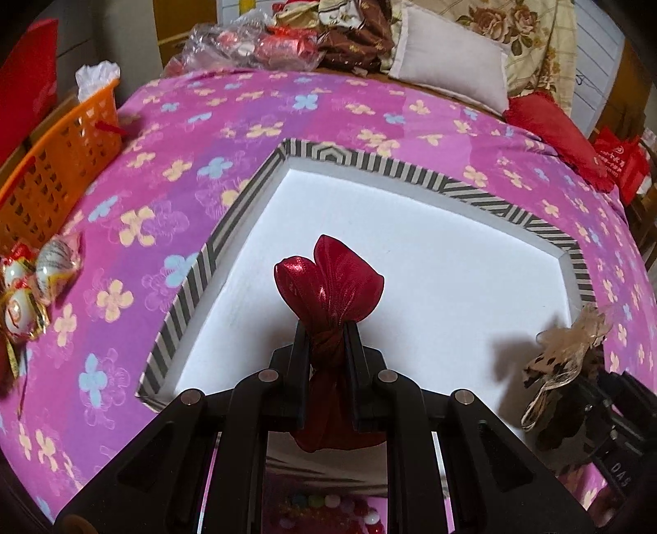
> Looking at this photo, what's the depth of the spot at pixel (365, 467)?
0.111 m.
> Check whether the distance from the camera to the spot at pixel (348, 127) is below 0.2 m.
No.
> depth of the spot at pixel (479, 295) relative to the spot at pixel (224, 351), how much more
0.030 m.
